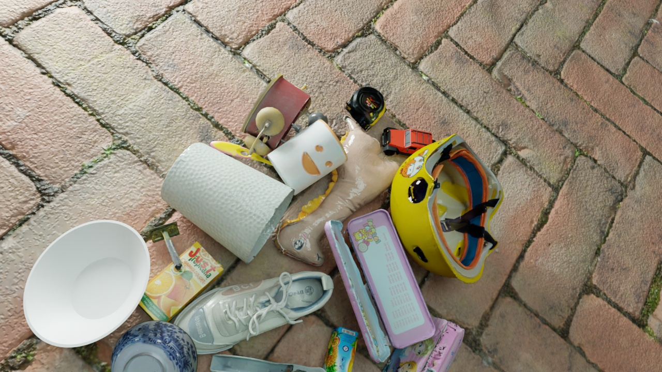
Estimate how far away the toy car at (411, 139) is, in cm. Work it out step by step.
Edges: (381, 141), (434, 141)
Actual span: about 9.9 cm
Span in the image = 434 - 381 = 53 px
Focal length: about 470 px
Depth = focal length * actual span / span in the image = 470 * 9.9 / 53 = 87.8 cm
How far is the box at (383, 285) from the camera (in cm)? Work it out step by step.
Edges: (355, 218), (404, 348)
Actual span: about 21.1 cm
Span in the image = sqrt((404 - 355)^2 + (348 - 218)^2) = 139 px
Depth = focal length * actual span / span in the image = 470 * 21.1 / 139 = 71.3 cm
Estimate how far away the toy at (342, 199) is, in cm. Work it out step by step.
Edges: (376, 139), (302, 262)
Actual span: about 24.7 cm
Span in the image = sqrt((376 - 302)^2 + (262 - 139)^2) = 144 px
Depth = focal length * actual span / span in the image = 470 * 24.7 / 144 = 80.6 cm
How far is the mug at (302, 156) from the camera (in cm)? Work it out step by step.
Edges: (278, 175), (337, 136)
Actual span: about 11.4 cm
Span in the image = sqrt((337 - 278)^2 + (175 - 136)^2) = 71 px
Depth = focal length * actual span / span in the image = 470 * 11.4 / 71 = 75.5 cm
